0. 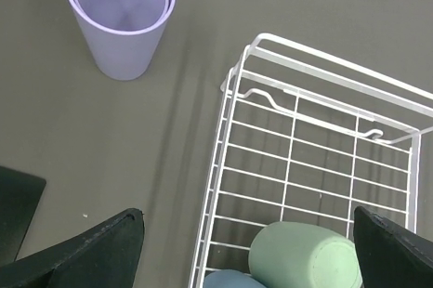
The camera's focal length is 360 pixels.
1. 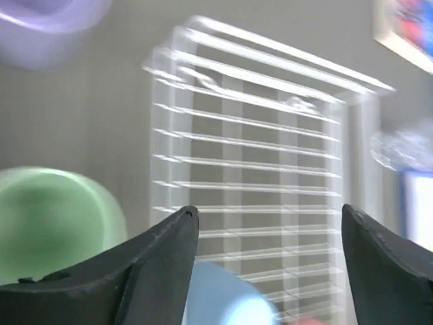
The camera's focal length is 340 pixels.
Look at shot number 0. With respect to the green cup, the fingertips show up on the left side of the frame.
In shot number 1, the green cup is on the left.
